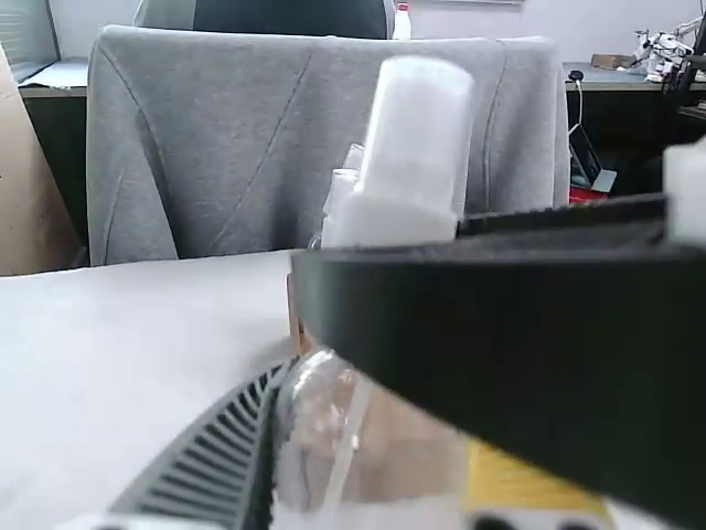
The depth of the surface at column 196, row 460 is 0.084m.
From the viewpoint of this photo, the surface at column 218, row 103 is 0.443m away.
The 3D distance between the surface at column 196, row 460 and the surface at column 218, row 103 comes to 0.411m.
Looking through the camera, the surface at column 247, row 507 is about 0.077m away.
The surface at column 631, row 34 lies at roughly 2.309m from the camera.
